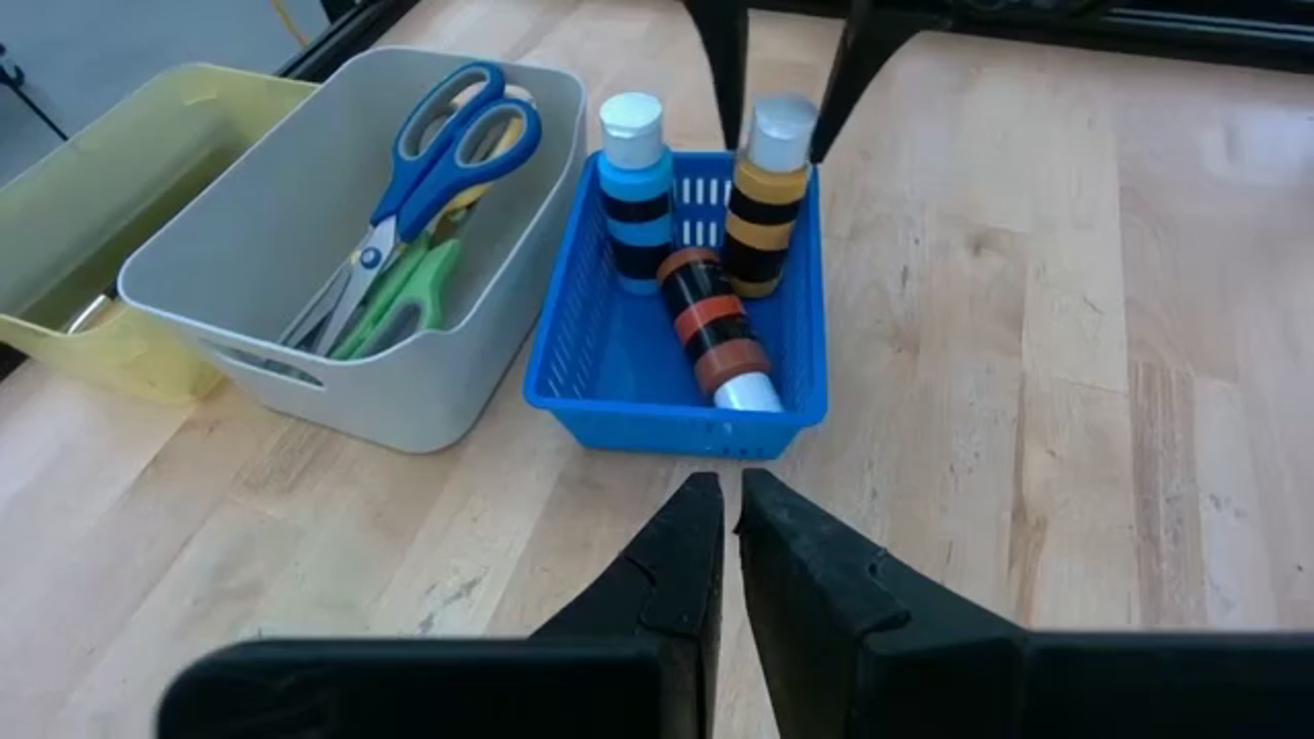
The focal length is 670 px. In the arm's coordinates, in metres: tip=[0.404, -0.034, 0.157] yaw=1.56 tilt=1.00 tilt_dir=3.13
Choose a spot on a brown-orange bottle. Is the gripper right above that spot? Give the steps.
Brown-orange bottle: pixel (717, 337)
Spot straight below the gripper: (693, 704)
Error right in the picture ≈ 0.014 m
Error up in the picture ≈ 0.138 m
Picture right, in the arm's axes = (cos(yaw), sin(yaw)) = (cos(1.56), sin(1.56)) = (0.011, 1.000)
Picture up, in the arm's axes = (-sin(yaw), cos(yaw)) = (-1.000, 0.011)
Move = error right × picture right + error up × picture up = 0.014 × (0.011, 1.000) + 0.138 × (-1.000, 0.011) = (-0.138, 0.016) m
Goal = tip + move = (0.404, -0.034) + (-0.138, 0.016) = (0.266, -0.018) m
Length of the move = √((-0.138)² + 0.016²) = 0.139 m
Lined up (within 0.02 m)? 0.139 ≥ 0.02, so no
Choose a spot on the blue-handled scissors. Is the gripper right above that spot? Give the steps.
Blue-handled scissors: pixel (444, 152)
Spot straight below the gripper: (693, 704)
Error right in the picture ≈ -0.118 m
Error up in the picture ≈ 0.235 m
Picture right, in the arm's axes = (cos(yaw), sin(yaw)) = (cos(1.56), sin(1.56)) = (0.011, 1.000)
Picture up, in the arm's axes = (-sin(yaw), cos(yaw)) = (-1.000, 0.011)
Move = error right × picture right + error up × picture up = -0.118 × (0.011, 1.000) + 0.235 × (-1.000, 0.011) = (-0.236, -0.115) m
Goal = tip + move = (0.404, -0.034) + (-0.236, -0.115) = (0.168, -0.149) m
Length of the move = √((-0.236)² + (-0.115)²) = 0.263 m
Lined up (within 0.02 m)? 0.263 ≥ 0.02, so no
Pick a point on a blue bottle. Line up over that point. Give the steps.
Blue bottle: pixel (635, 175)
Spot straight below the gripper: (693, 704)
Error right in the picture ≈ -0.022 m
Error up in the picture ≈ 0.193 m
Picture right, in the arm's axes = (cos(yaw), sin(yaw)) = (cos(1.56), sin(1.56)) = (0.011, 1.000)
Picture up, in the arm's axes = (-sin(yaw), cos(yaw)) = (-1.000, 0.011)
Move = error right × picture right + error up × picture up = -0.022 × (0.011, 1.000) + 0.193 × (-1.000, 0.011) = (-0.193, -0.020) m
Goal = tip + move = (0.404, -0.034) + (-0.193, -0.020) = (0.211, -0.054) m
Length of the move = √((-0.193)² + (-0.020)²) = 0.194 m
Lined up to begin with (within 0.02 m)? 0.194 ≥ 0.02, so no
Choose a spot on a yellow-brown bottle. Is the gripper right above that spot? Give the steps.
Yellow-brown bottle: pixel (770, 196)
Spot straight below the gripper: (693, 704)
Error right in the picture ≈ 0.037 m
Error up in the picture ≈ 0.184 m
Picture right, in the arm's axes = (cos(yaw), sin(yaw)) = (cos(1.56), sin(1.56)) = (0.011, 1.000)
Picture up, in the arm's axes = (-sin(yaw), cos(yaw)) = (-1.000, 0.011)
Move = error right × picture right + error up × picture up = 0.037 × (0.011, 1.000) + 0.184 × (-1.000, 0.011) = (-0.184, 0.039) m
Goal = tip + move = (0.404, -0.034) + (-0.184, 0.039) = (0.220, 0.005) m
Length of the move = √((-0.184)² + 0.039²) = 0.188 m
Lined up (within 0.02 m)? 0.188 ≥ 0.02, so no
